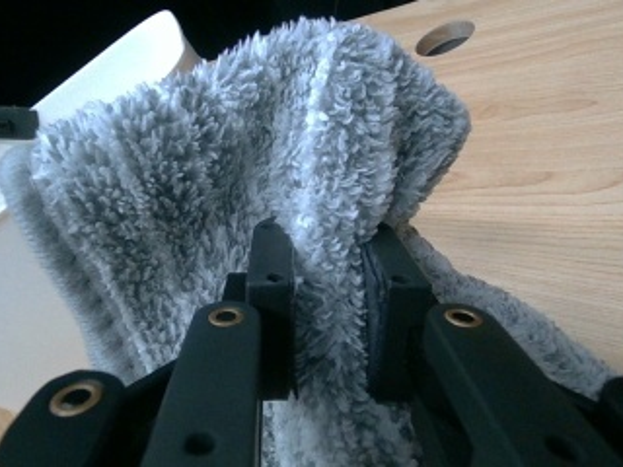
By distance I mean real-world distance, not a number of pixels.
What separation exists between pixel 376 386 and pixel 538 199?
19.2 centimetres

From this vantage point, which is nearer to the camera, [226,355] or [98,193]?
[226,355]

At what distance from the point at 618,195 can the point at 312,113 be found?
0.638 feet

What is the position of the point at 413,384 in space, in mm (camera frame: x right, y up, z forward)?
(18, -28, 79)

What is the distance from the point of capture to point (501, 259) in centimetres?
22.2

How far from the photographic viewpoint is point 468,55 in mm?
347

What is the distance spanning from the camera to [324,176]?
89 mm

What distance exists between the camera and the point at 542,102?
27.9 centimetres

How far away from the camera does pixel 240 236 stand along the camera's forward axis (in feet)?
0.332

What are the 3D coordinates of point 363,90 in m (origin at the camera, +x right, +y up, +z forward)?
(0.010, 0.029, 0.088)

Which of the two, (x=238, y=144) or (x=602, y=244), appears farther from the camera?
(x=602, y=244)

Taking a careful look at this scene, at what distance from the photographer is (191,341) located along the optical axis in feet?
0.210

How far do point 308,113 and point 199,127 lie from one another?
0.024 metres

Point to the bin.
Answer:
[12, 263]

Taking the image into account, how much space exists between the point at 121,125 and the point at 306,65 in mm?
42

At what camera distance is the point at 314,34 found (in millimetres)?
91

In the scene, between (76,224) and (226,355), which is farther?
(76,224)

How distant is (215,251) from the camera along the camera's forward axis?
10.1cm
